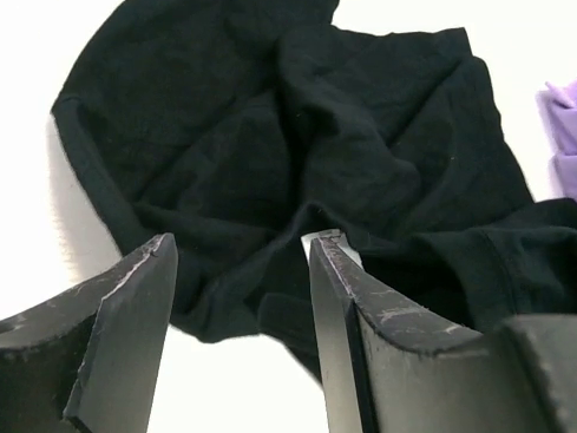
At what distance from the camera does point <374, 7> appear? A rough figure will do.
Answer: 16 inches from the camera.
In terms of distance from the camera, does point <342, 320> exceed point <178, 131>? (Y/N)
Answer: N
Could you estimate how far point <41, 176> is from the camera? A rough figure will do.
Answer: Roughly 9 inches.
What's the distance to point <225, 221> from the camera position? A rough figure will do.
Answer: Roughly 11 inches.
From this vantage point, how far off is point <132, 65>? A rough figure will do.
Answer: 10 inches.
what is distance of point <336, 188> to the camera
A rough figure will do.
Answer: Somewhere near 11 inches.
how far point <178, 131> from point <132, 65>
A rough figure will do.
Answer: I'd say 2 inches.
